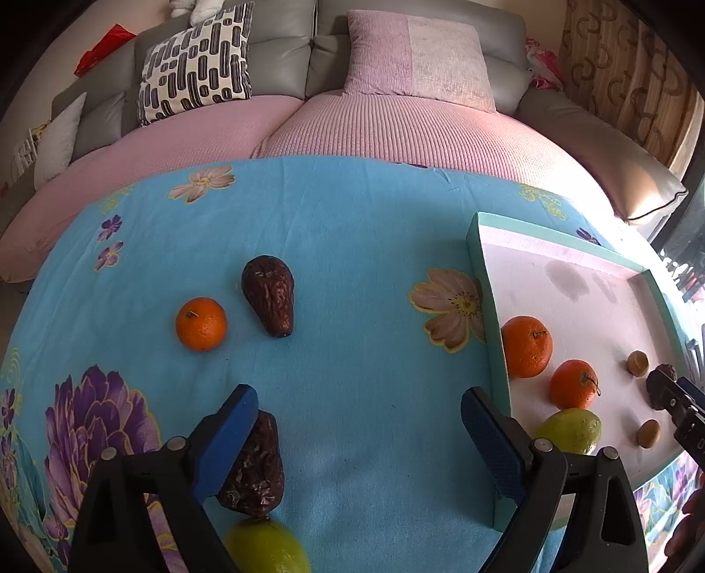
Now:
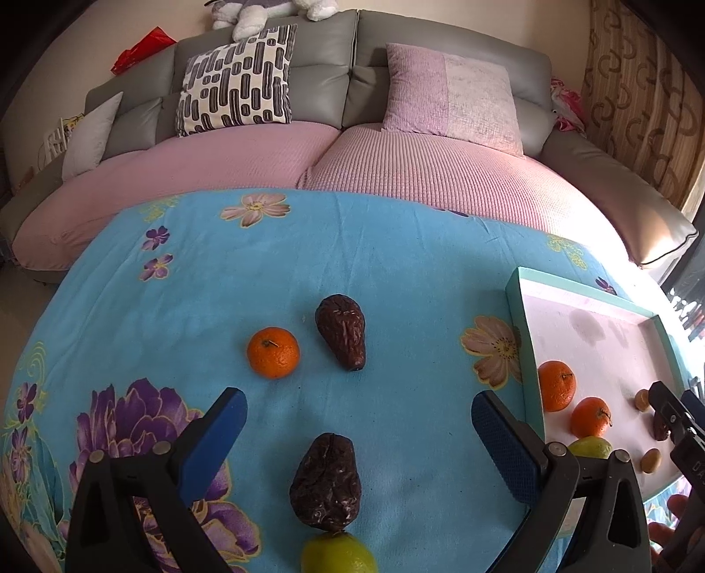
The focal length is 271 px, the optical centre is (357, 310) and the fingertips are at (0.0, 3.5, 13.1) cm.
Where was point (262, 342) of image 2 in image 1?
[186, 313]
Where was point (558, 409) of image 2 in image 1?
[530, 375]
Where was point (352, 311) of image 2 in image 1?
[275, 272]
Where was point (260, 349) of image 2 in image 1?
[184, 321]
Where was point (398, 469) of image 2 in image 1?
[330, 448]
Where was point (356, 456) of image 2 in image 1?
[280, 433]
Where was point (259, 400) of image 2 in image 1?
[190, 376]
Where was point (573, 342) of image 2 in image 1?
[550, 297]
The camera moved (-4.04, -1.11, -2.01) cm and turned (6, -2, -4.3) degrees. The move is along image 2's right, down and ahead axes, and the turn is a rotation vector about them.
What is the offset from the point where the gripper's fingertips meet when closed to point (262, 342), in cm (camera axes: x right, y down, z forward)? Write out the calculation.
In image 1: (186, 313)
Lens distortion: too large to triangulate
Depth: about 17.0 cm
Right of the camera: about -6.2 cm
Down from the camera: about 2.1 cm
From the fingertips = (right, down, depth) - fingertips = (-6.2, 2.1, 17.0) - (0.0, 3.5, 13.1) = (-6.2, -1.4, 3.9) cm
Would closing now pinch that exact spot? no
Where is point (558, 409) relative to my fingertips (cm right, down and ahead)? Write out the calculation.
In image 1: (530, 375)
Lens distortion: too large to triangulate
Depth: about 14.8 cm
Right of the camera: about 14.7 cm
Down from the camera: about 7.2 cm
From the fingertips = (right, down, depth) - fingertips = (14.7, 7.2, 14.8) - (0.0, 3.5, 13.1) = (14.7, 3.7, 1.7) cm
Would closing now pinch that exact spot? no
